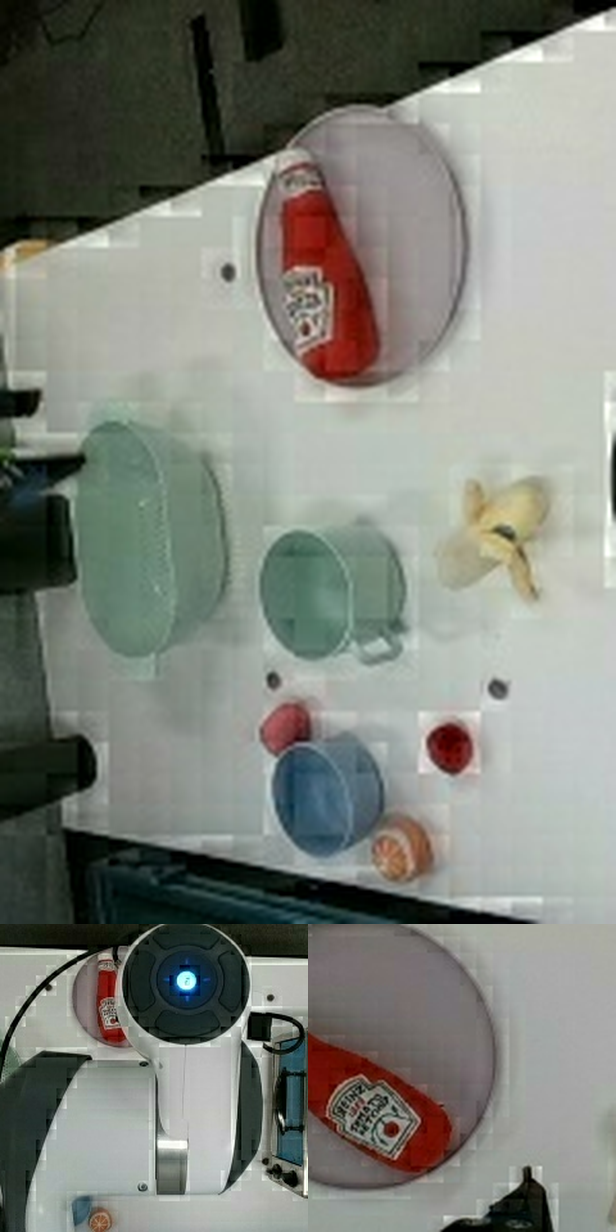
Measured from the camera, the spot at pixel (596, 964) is 58.0 centimeters away.
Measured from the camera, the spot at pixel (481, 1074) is 57.8 centimeters away.
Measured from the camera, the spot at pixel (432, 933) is 59.0 centimeters away.
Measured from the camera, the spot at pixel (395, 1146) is 53.5 centimeters away.
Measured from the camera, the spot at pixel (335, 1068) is 54.3 centimeters away.
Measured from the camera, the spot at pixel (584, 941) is 58.2 centimeters away.
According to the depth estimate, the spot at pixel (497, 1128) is 58.1 centimeters from the camera.
